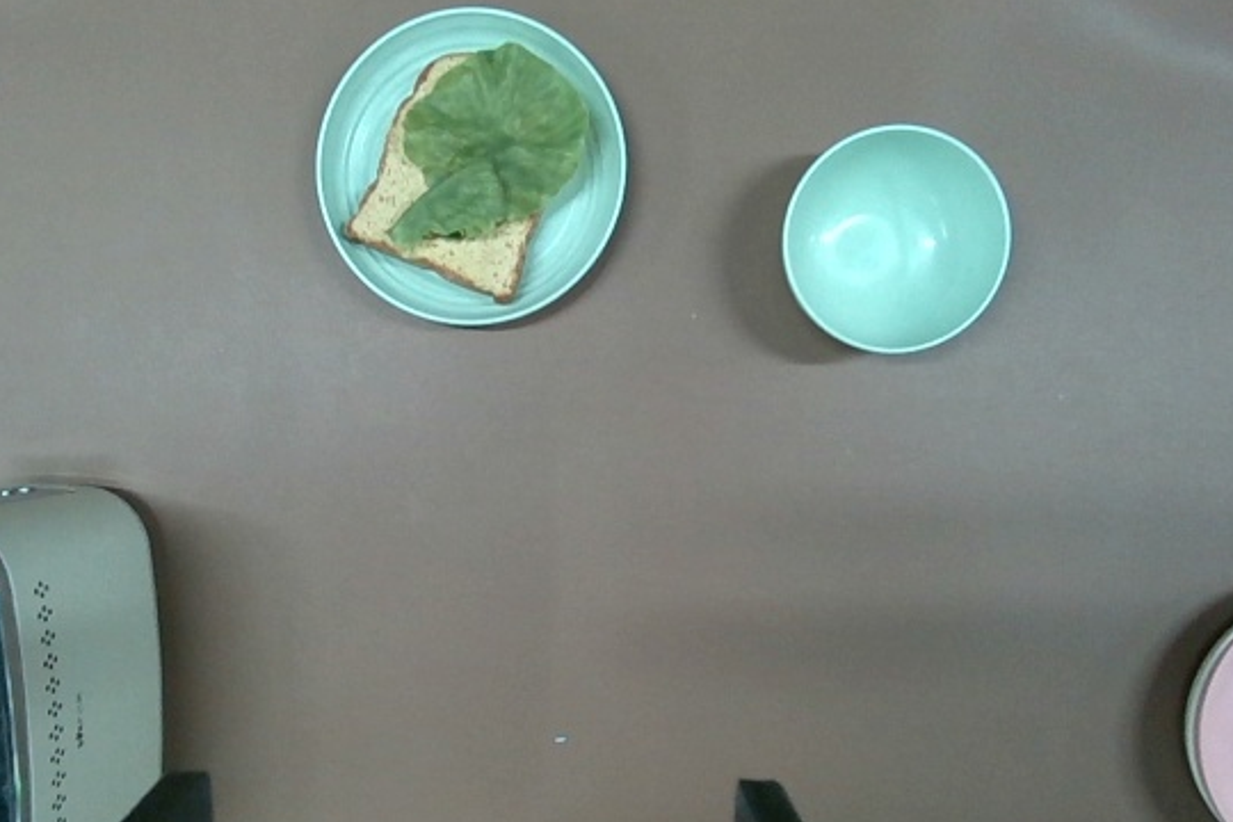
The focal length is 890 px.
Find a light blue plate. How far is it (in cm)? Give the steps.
Position in the image: (576, 227)
Endpoints: (360, 277), (583, 55)
Span in pixels = √((583 - 360)² + (277 - 55)²) = 315 px
Physical span ≈ 20.1 cm
Distance = focal length × physical span / span in pixels = 890 × 20.1 / 315 = 56.8 cm
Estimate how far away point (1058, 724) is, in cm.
59.6
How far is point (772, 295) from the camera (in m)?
0.582
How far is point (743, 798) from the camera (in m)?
0.142
